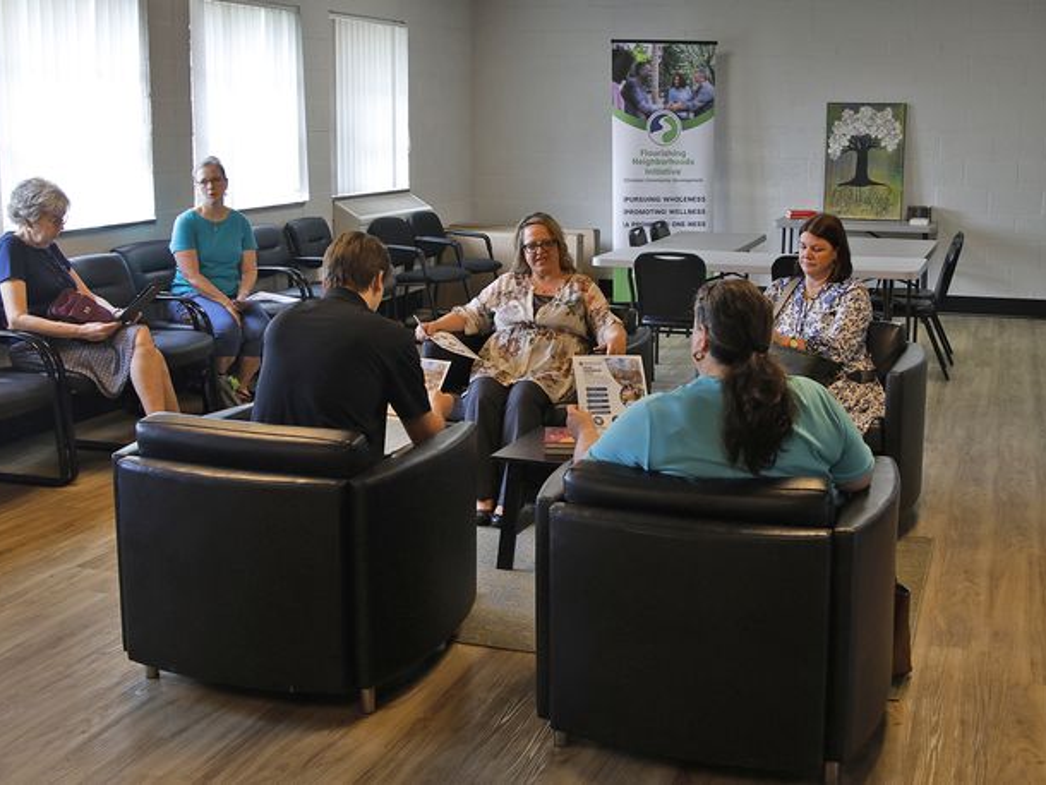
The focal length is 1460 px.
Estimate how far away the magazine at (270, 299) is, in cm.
761.9
